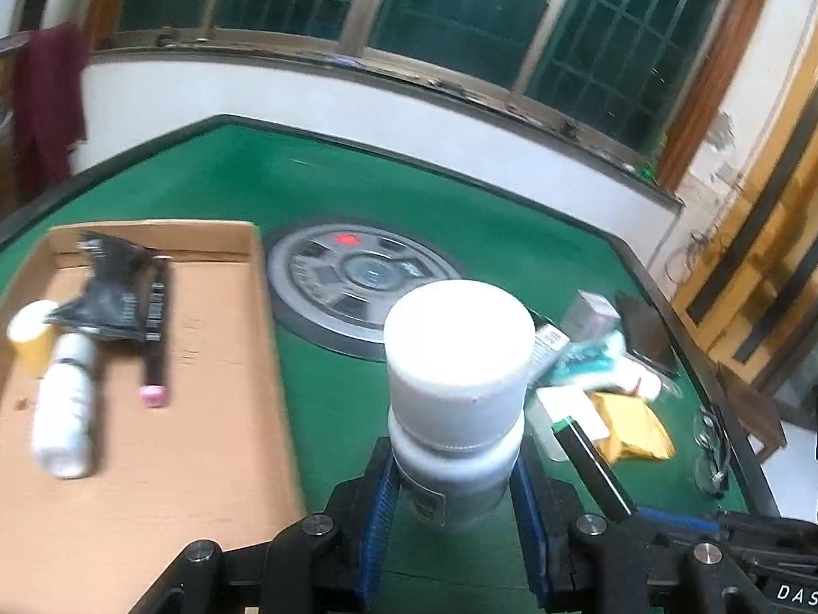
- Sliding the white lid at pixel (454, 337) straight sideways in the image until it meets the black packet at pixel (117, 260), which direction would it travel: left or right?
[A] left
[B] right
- A
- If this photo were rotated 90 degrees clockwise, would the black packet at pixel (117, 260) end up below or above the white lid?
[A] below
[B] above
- B
